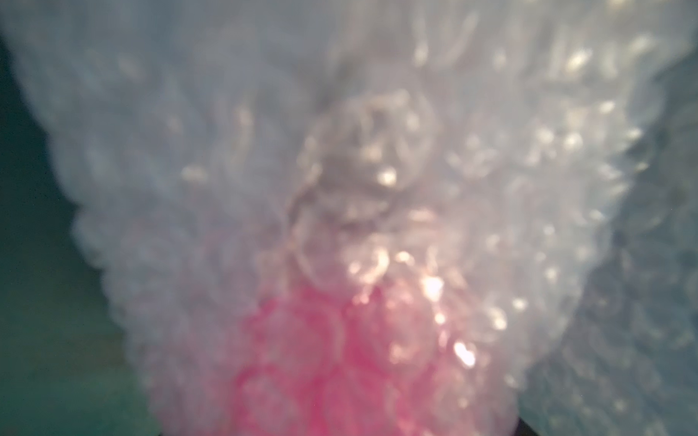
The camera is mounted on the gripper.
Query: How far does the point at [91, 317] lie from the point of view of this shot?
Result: around 9.1 cm
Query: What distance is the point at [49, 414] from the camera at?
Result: around 9.2 cm
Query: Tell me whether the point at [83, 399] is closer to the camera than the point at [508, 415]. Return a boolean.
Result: false
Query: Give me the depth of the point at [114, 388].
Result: around 9.8 cm
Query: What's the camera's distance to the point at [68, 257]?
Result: around 8.7 cm
